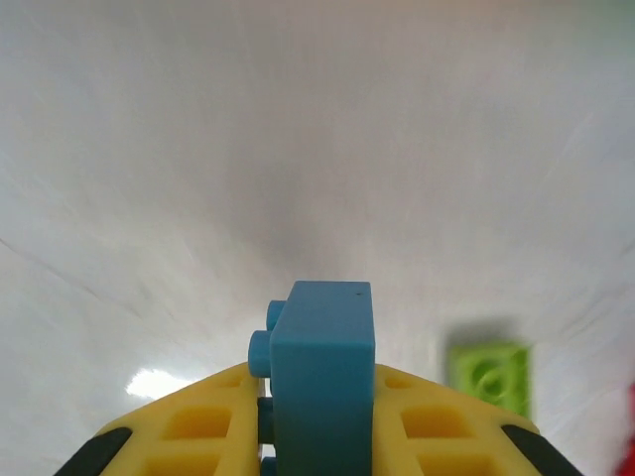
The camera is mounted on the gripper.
**Question:** How far is point (x=513, y=275) from me, looking through this camera?
(A) 0.167 meters
(B) 0.324 meters
**Answer:** A

**Question:** Which one is closer to the lens, point (x=280, y=193) or point (x=540, y=402), in this image?
(A) point (x=540, y=402)
(B) point (x=280, y=193)
**Answer:** B

**Question:** Determine whether point (x=110, y=149) is positioned farther from the camera than point (x=525, y=259).
(A) Yes
(B) No
**Answer:** B

**Question:** I'd like to know the distance between point (x=525, y=259) and point (x=540, y=402).
(A) 0.020 meters
(B) 0.124 meters
(C) 0.068 meters
(D) 0.037 meters
**Answer:** C

